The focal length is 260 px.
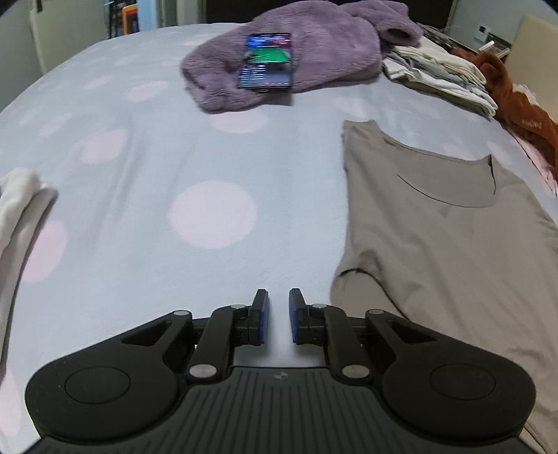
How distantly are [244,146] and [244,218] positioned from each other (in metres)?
0.10

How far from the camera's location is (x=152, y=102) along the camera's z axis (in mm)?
312

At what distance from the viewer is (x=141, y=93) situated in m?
0.33

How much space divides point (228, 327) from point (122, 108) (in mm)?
377

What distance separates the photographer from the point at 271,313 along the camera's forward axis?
0.17 meters

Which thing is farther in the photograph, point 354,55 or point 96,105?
point 354,55

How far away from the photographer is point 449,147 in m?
0.33

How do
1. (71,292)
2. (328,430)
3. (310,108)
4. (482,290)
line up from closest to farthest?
(328,430)
(71,292)
(482,290)
(310,108)

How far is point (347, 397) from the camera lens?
0.05 meters

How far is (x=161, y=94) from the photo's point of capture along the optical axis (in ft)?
1.07

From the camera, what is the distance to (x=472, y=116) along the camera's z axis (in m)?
0.45

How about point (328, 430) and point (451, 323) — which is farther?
point (451, 323)

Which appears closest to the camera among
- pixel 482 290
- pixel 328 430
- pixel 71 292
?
pixel 328 430

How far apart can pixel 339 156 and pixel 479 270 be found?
19.0 centimetres

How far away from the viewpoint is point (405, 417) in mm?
40

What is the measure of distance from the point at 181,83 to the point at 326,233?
34.3 cm

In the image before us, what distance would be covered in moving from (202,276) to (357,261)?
11.3 centimetres

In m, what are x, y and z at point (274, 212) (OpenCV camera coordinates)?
(-0.006, -0.016, 0.216)

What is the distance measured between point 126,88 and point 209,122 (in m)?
0.23

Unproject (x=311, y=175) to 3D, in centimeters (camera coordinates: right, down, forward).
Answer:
(3.0, -5.5, 24.7)

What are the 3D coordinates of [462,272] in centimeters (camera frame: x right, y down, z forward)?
(16.3, 3.7, 19.1)

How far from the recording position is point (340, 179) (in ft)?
0.82

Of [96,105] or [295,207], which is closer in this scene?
[295,207]
